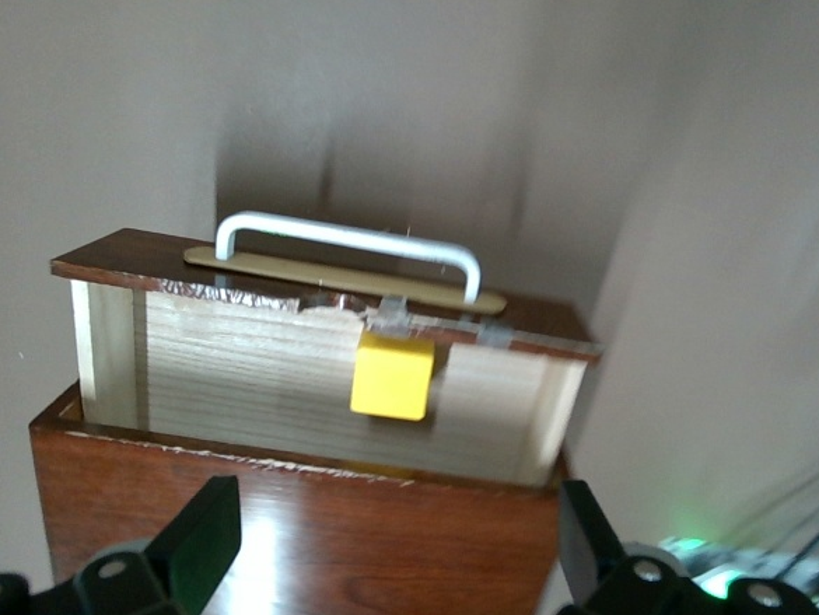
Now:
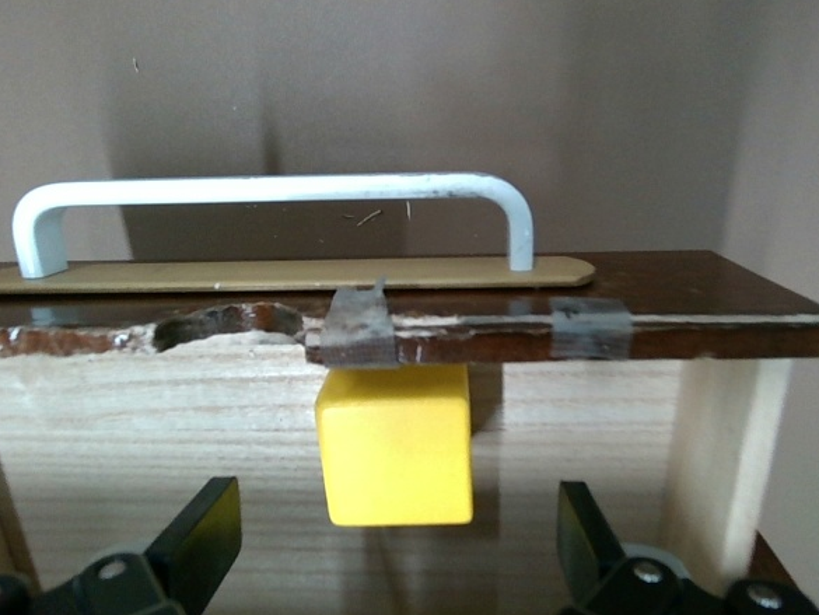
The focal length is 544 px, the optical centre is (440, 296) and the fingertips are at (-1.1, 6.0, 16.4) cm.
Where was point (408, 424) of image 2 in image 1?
[402, 366]
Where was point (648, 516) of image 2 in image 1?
[515, 439]
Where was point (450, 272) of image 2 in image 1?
[436, 295]
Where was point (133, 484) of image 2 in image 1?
[223, 375]
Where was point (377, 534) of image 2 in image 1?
[362, 427]
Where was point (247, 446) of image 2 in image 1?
[297, 364]
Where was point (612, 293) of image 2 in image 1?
[510, 318]
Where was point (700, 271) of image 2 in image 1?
[557, 312]
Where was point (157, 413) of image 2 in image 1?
[249, 337]
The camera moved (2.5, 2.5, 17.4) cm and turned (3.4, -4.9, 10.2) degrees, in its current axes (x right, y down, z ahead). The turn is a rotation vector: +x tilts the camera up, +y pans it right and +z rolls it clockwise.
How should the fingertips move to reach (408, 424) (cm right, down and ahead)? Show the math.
Match in image 1: (402, 366)
Lens distortion: small
Without the rotation = (402, 366) rotated by (-3.4, 4.9, -10.2) degrees = (464, 400)
Disparity in x = 464 − 408 = 56 px
Pixels from centre = 464 − 440 = 24 px
Depth = (focal length × move right − pixels from centre × move ahead) ÷ disparity = (544 × 2.5 − 24 × 17.4) ÷ 56 = (1360 − 417.6) ÷ 56 = 942.4 ÷ 56 = 16.8 cm
Right of the camera = (x − centre x) × depth ÷ focal length = (408 − 440) × 16.8 ÷ 544 = -1.0 cm
Down from the camera = (y − centre y) × depth ÷ focal length = (424 − 296) × 16.8 ÷ 544 = 4.0 cm
Offset = (right, down, depth) − fingertips = (-1.0, 4.0, 16.8) − (-1.1, 6.0, 16.4) = (0.1, -2.0, 0.4) cm
Between the fingers? no
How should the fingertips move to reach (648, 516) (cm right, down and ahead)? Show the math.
Match in image 1: (515, 439)
Lens distortion: small
Without the rotation = (515, 439) rotated by (-3.4, 4.9, -10.2) degrees = (593, 456)
Disparity in y = 456 − 516 = -60 px
Pixels from centre = 456 − 296 = 160 px
Depth = (focal length × move down − pixels from centre × move ahead) ÷ disparity = (544 × 2.5 − 160 × 17.4) ÷ (-60) = (1360 − 2784) ÷ (-60) = -1424 ÷ (-60) = 23.7 cm
Right of the camera ≈ 9.2 cm
Down from the camera ≈ 9.7 cm
Offset = (right, down, depth) − fingertips = (9.2, 9.7, 23.7) − (-1.1, 6.0, 16.4) = (10.3, 3.7, 7.3) cm
Between the fingers? no
